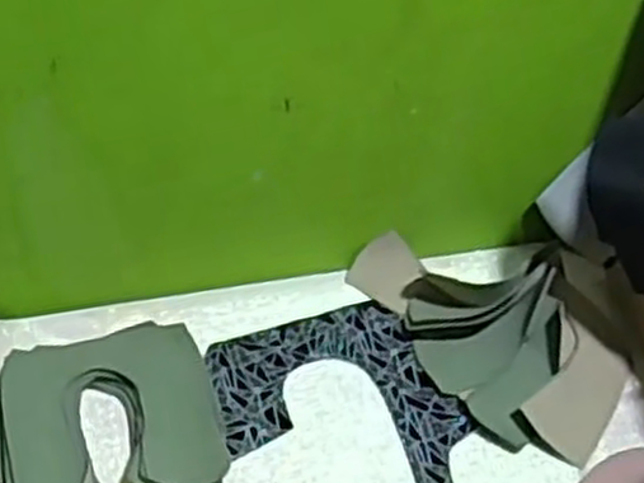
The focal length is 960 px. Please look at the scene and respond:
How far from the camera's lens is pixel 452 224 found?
0.756 m

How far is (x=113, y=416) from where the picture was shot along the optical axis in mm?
643

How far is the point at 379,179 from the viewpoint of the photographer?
0.706 meters

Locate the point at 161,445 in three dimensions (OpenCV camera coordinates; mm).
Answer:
(-109, 137, 625)

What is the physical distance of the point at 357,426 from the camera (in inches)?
26.38

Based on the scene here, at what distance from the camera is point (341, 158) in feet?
2.227

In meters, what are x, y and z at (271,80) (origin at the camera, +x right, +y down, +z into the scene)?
(-0.035, -0.101, 0.617)

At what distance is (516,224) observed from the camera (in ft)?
2.536

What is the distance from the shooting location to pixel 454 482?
643 mm

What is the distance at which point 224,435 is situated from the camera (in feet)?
2.101

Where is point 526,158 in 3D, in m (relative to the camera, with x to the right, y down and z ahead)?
(0.141, -0.058, 0.712)

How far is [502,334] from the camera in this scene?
708mm
